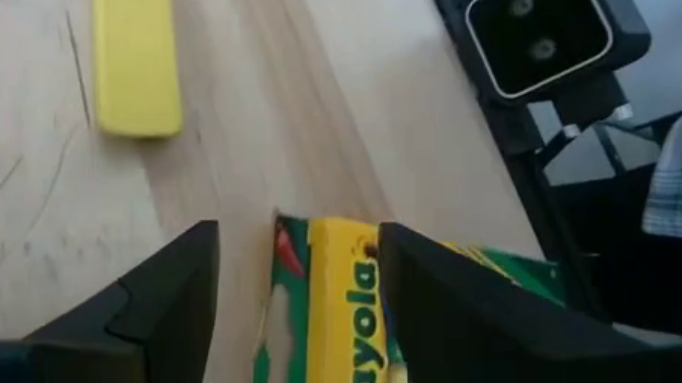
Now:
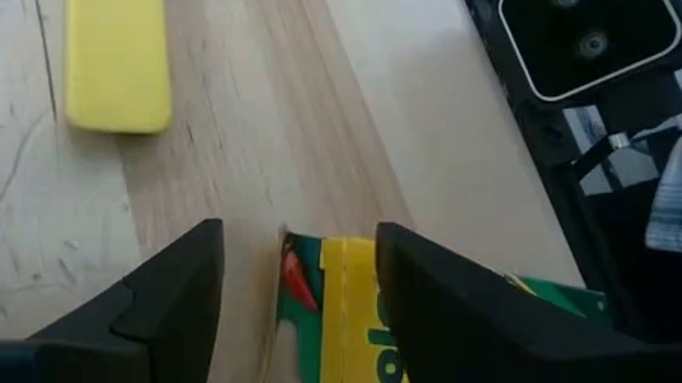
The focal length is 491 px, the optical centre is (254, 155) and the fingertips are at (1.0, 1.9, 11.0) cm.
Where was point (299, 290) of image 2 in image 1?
[290, 261]
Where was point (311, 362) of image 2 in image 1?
[300, 319]
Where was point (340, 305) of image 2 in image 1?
[324, 273]
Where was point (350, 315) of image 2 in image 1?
[332, 281]
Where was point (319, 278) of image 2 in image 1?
[306, 252]
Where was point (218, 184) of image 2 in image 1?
[221, 175]
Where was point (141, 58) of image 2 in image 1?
[155, 75]
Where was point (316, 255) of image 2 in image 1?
[303, 233]
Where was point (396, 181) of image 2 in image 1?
[373, 170]
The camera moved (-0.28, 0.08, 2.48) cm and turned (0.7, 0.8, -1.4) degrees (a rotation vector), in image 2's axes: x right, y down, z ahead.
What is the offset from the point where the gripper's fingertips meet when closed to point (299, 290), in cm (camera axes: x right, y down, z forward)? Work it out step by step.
Same point in image 1: (290, 261)
Lens distortion: small
With the camera's turn undone = (290, 261) rotated by (-0.7, -0.8, 1.4) degrees = (281, 268)
Disparity in y = 268 - 290 = -22 px
Pixels from centre = 268 - 155 = 113 px
Depth = (focal length · move down - pixels from centre · move ahead) / disparity = (491 · 0.08 - 113 · 2.48) / (-22) = (39.28 - 280.24) / (-22) = -240.96 / (-22) = 11.0 cm
Right of the camera = (x - centre x) · depth / focal length = (299 - 254) · 11.0 / 491 = 1.0 cm
Down from the camera = (y - centre y) · depth / focal length = (290 - 155) · 11.0 / 491 = 3.0 cm
From the fingertips = (right, down, depth) - fingertips = (1.0, 3.0, 11.0) - (1.0, 1.9, 11.0) = (0.0, 1.1, 0.0) cm
Between the fingers? maybe
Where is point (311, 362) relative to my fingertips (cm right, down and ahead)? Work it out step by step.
Same point in image 1: (300, 319)
Lens distortion: small
With the camera's turn undone = (300, 319) rotated by (-0.7, -0.8, 1.4) degrees = (289, 326)
Disparity in y = 326 - 362 = -36 px
Pixels from centre = 326 - 155 = 171 px
Depth = (focal length · move down - pixels from centre · move ahead) / disparity = (491 · 0.08 - 171 · 2.48) / (-36) = (39.28 - 424.08) / (-36) = -384.8 / (-36) = 10.7 cm
Right of the camera = (x - centre x) · depth / focal length = (311 - 254) · 10.7 / 491 = 1.2 cm
Down from the camera = (y - centre y) · depth / focal length = (362 - 155) · 10.7 / 491 = 4.5 cm
From the fingertips = (right, down, depth) - fingertips = (1.2, 4.5, 10.7) - (1.0, 1.9, 11.0) = (0.2, 2.6, -0.3) cm
Between the fingers? no
